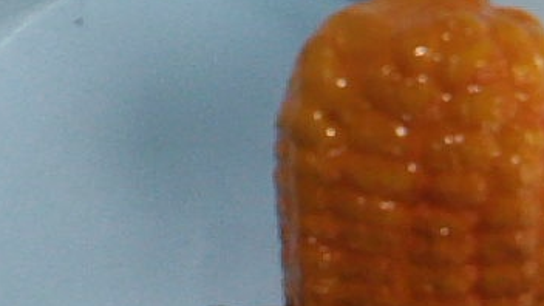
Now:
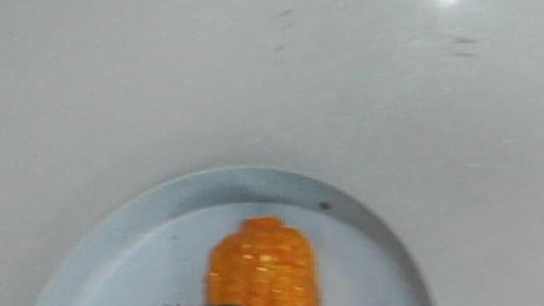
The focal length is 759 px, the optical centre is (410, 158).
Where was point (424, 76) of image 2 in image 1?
out of view
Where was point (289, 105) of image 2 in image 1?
out of view
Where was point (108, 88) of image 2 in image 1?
out of view
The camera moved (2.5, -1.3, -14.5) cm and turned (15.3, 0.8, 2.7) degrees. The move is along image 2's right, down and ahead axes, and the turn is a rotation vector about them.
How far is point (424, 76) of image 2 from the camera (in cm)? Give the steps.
Same point in image 1: out of view, so can't triangulate
Depth by eye ≈ 36.5 cm
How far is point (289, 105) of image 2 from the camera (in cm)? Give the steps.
Same point in image 1: out of view, so can't triangulate
Depth by eye ≈ 36.3 cm
